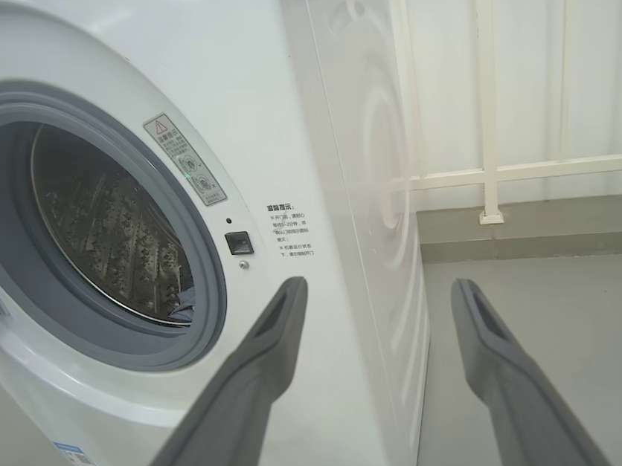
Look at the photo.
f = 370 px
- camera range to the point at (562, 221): 929 mm.
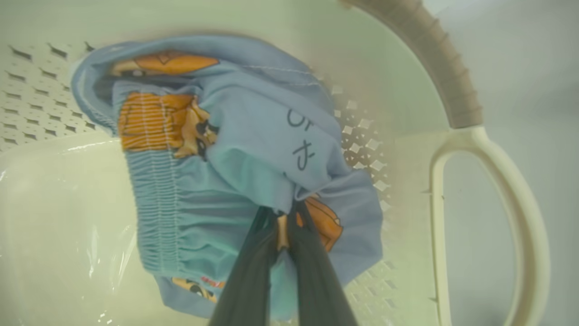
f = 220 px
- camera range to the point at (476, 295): 249 mm.
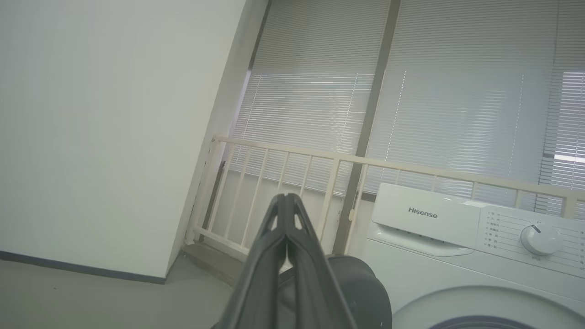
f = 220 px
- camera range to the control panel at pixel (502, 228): 377 mm.
